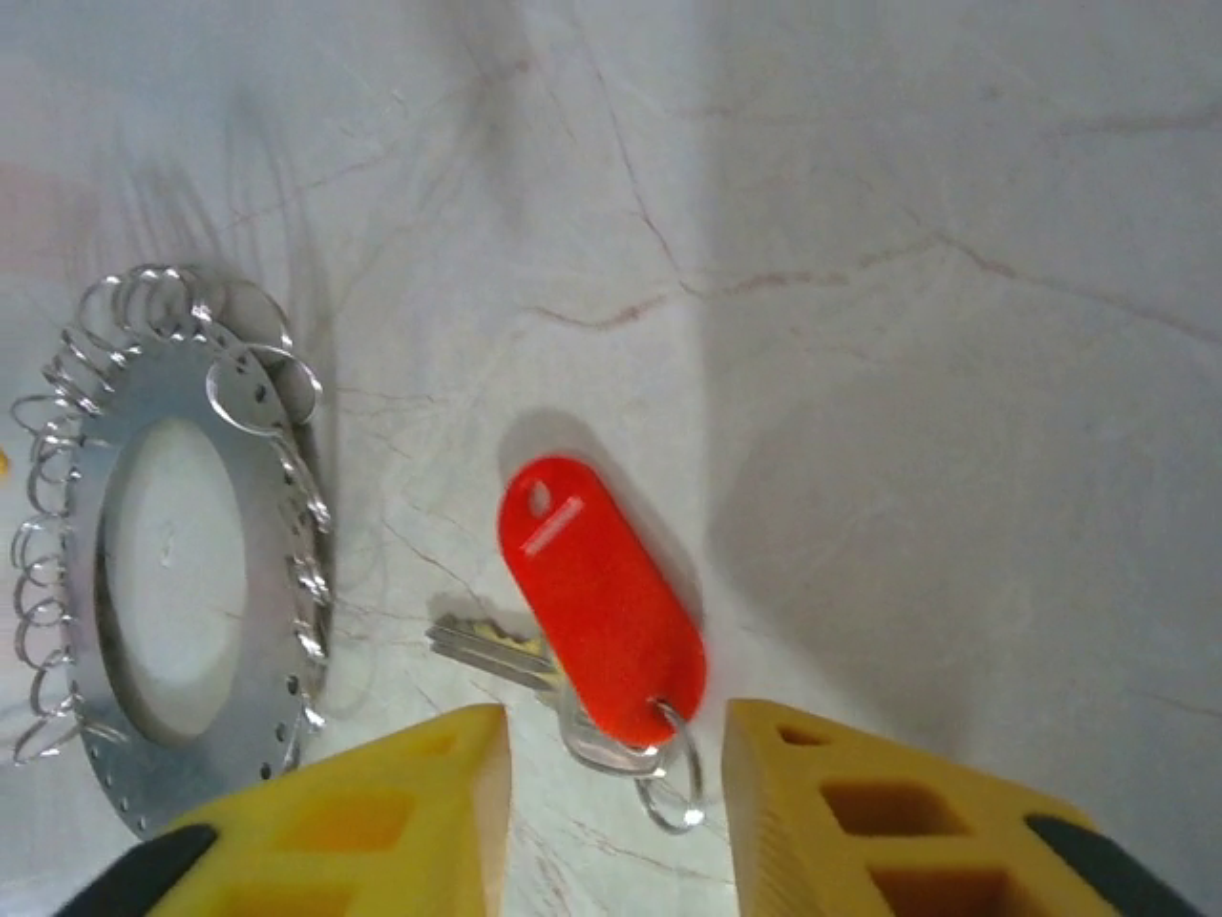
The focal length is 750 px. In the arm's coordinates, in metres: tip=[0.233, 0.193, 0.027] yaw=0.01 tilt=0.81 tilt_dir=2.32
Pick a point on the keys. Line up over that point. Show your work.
Keys: at (604, 602)
Where the gripper would land: (673, 721)
Error right in the image ≈ -0.012 m
Error up in the image ≈ 0.016 m
Image right, in the arm's axes = (cos(yaw), sin(yaw)) = (cos(0.01), sin(0.01)) = (1.000, 0.010)
Image up, in the arm's axes = (-sin(yaw), cos(yaw)) = (-0.010, 1.000)
Move = error right × image right + error up × image up = -0.012 × (1.000, 0.010) + 0.016 × (-0.010, 1.000) = (-0.012, 0.016) m
Goal = tip + move = (0.233, 0.193) + (-0.012, 0.016) = (0.221, 0.209) m
Distance to move = √((-0.012)² + 0.016²) = 0.02000 m
Lined up to begin with (within 0.02 m)? 0.02000 ≥ 0.02, so no
